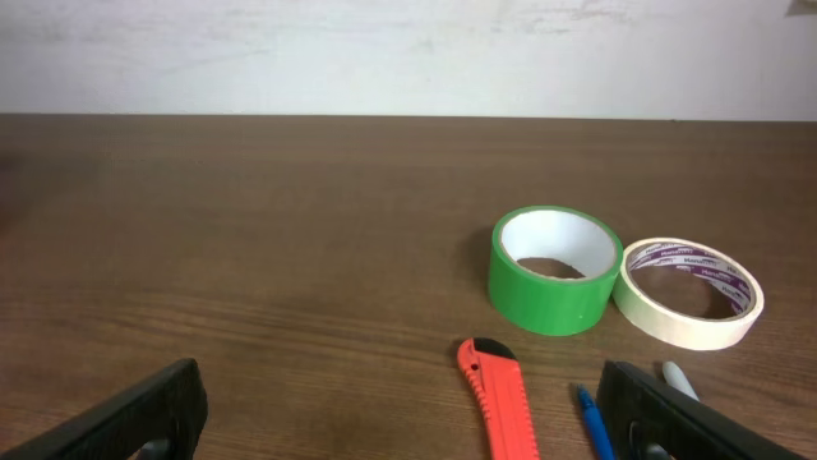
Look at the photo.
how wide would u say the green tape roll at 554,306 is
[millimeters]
80 millimeters
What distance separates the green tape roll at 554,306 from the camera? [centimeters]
27.3 centimeters
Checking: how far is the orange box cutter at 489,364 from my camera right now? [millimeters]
259 millimeters
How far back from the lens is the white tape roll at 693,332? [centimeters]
26.8 centimeters
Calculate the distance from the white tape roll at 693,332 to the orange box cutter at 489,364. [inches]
5.4 inches
